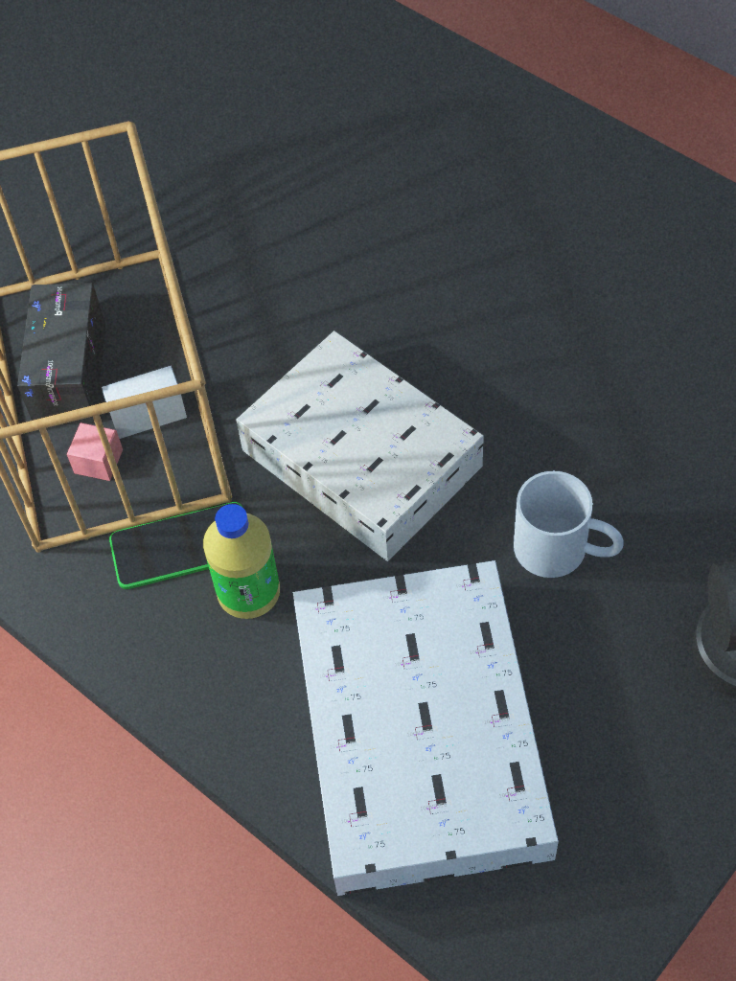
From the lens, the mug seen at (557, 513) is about 1.6 m away.
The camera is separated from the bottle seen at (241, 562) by 1.5 m.
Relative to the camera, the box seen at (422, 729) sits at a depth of 1.4 m.
